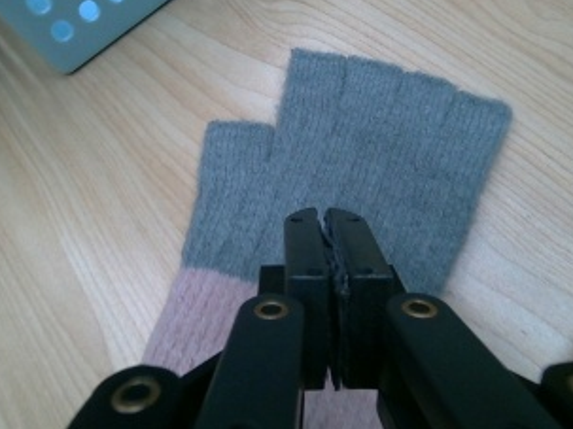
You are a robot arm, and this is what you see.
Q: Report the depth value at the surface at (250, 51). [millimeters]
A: 194 mm.
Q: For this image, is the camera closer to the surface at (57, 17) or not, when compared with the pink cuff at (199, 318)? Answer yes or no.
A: No.
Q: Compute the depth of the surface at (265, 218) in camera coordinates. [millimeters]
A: 161 mm.
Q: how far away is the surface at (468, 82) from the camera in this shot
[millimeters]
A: 173 mm.
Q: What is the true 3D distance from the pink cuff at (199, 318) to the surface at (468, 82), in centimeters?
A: 14.6 cm.
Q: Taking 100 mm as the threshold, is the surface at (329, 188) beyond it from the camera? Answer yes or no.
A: Yes.
